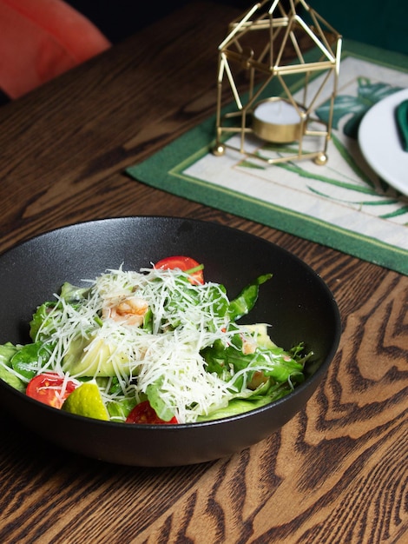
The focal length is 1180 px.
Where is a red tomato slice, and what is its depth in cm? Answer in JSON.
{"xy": [50, 388], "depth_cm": 61.9}
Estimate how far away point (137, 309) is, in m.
0.66
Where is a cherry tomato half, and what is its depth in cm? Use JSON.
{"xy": [147, 415], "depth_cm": 61.5}
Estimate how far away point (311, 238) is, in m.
0.85
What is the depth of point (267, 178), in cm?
93.2
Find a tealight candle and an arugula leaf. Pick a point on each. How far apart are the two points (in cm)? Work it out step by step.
Tealight candle: pixel (277, 121), depth ~ 96.6 cm
Arugula leaf: pixel (246, 298), depth ~ 72.7 cm
Offset across the image ~ 14.3 cm
Depth offset = 96.6 - 72.7 = 23.9 cm
Total distance = sqrt(offset across the image**2 + depth offset**2) = sqrt(14.3**2 + 23.9**2) = 27.9 cm
